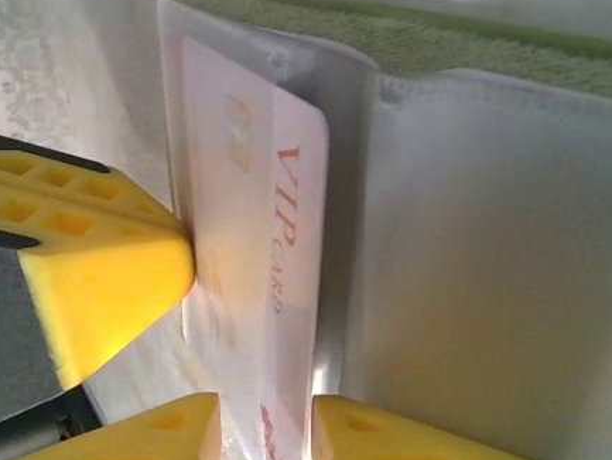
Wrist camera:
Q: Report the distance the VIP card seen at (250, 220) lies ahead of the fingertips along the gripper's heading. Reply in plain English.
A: Counting only the direction the gripper points, the VIP card seen at (250, 220) is ahead of the jaw tips by 23 mm.
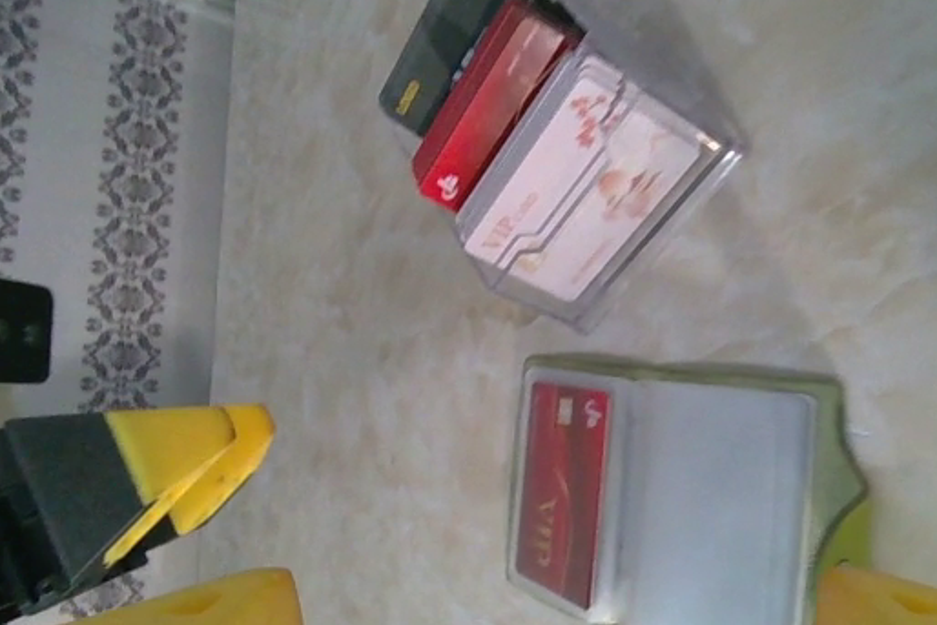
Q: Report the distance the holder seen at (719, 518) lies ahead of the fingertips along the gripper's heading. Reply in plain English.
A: Counting only the direction the gripper points, the holder seen at (719, 518) is ahead of the jaw tips by 124 mm.
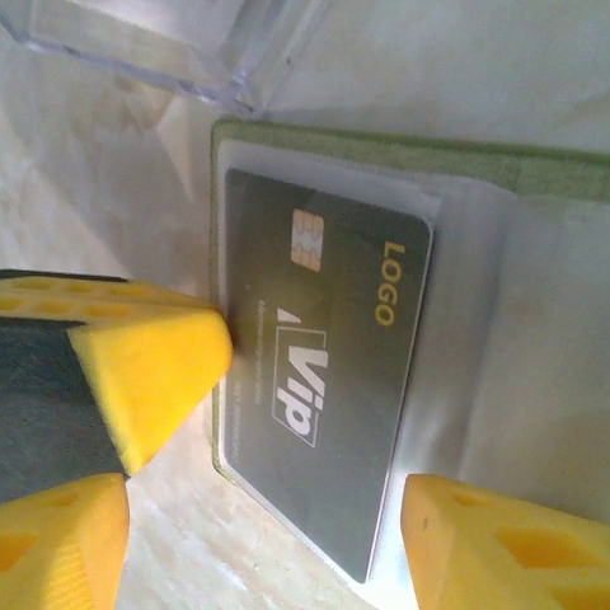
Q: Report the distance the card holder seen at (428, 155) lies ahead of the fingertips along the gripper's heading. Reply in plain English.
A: Counting only the direction the gripper points, the card holder seen at (428, 155) is ahead of the jaw tips by 19 mm.
